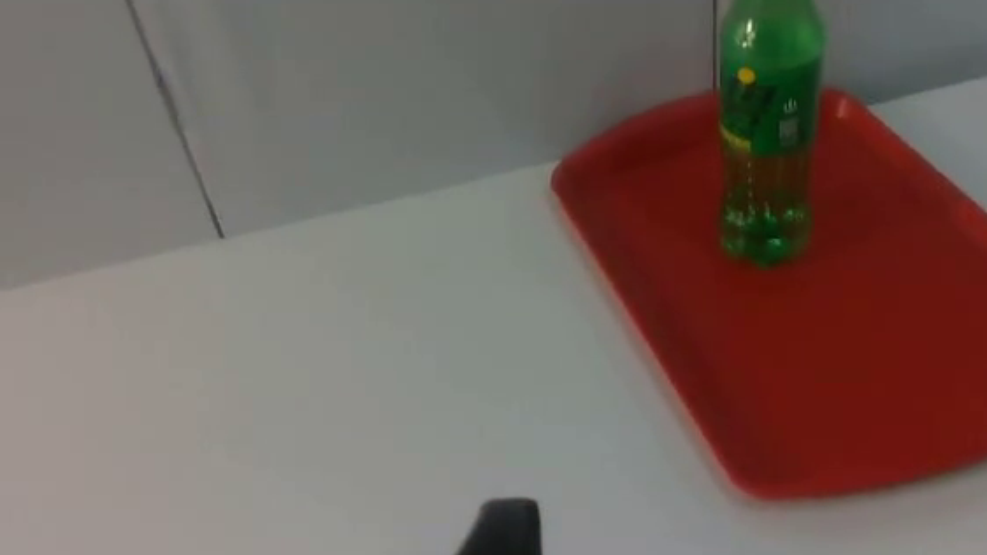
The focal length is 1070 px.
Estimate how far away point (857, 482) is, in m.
0.580
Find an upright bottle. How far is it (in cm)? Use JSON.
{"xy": [771, 81], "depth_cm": 63.1}
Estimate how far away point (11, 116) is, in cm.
70.9
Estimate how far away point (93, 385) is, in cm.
70.1
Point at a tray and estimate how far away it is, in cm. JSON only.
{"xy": [878, 345], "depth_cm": 66.6}
